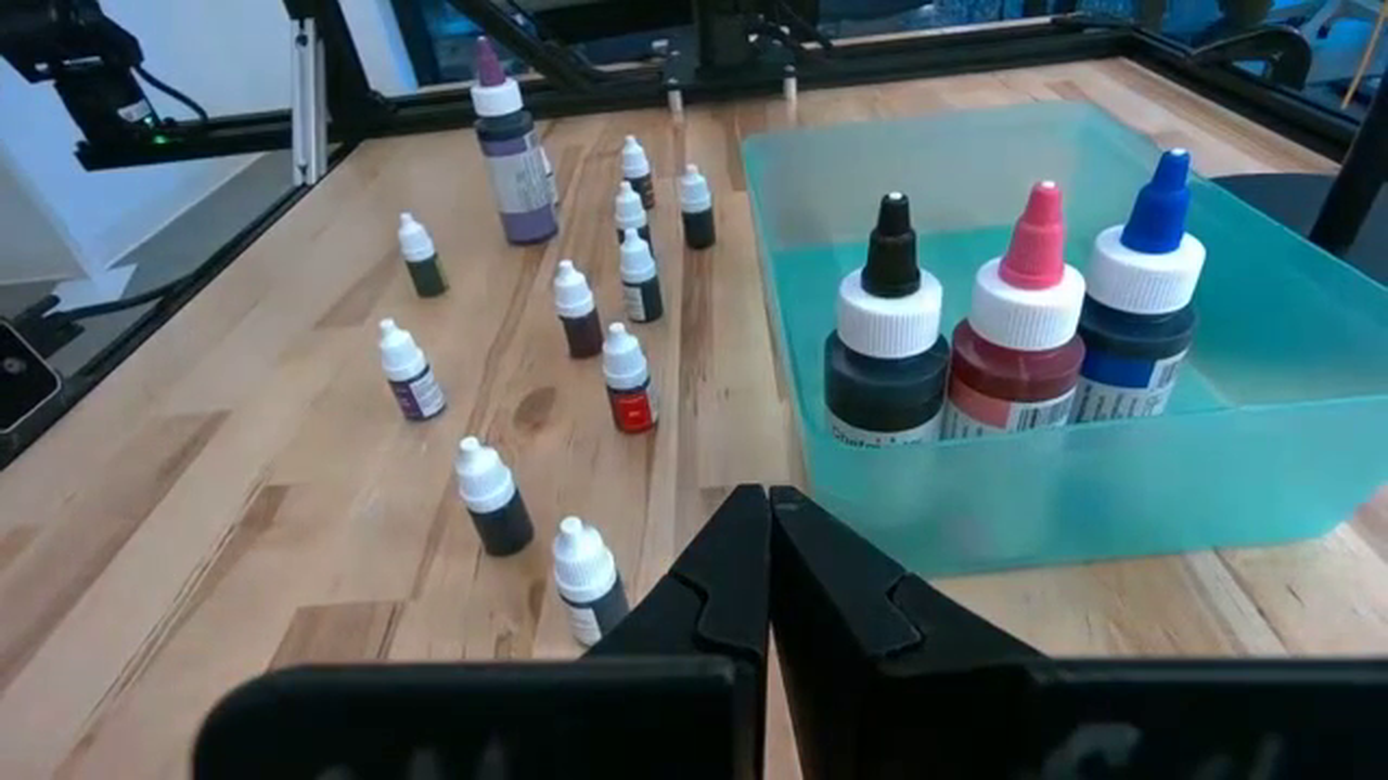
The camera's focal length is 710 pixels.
Q: Measure how far the pink-capped bottle at <1020, 347> and the purple-capped bottle at <517, 163> are from each other. Roughly is fine. Use a full sentence.
A: The real-world distance between the pink-capped bottle at <1020, 347> and the purple-capped bottle at <517, 163> is approximately 33 centimetres.
Q: Measure how far the black-tipped bottle at <883, 347> and the blue bottle at <1150, 256> are from each other. Roughly is fine. Use a full sentence.
A: The real-world distance between the black-tipped bottle at <883, 347> and the blue bottle at <1150, 256> is approximately 8 centimetres.
Q: How long would the pink-capped bottle at <1020, 347> be if I held it up to a ruler? Roughly is fine. Use a full sentence.
A: The length of the pink-capped bottle at <1020, 347> is about 6 centimetres.
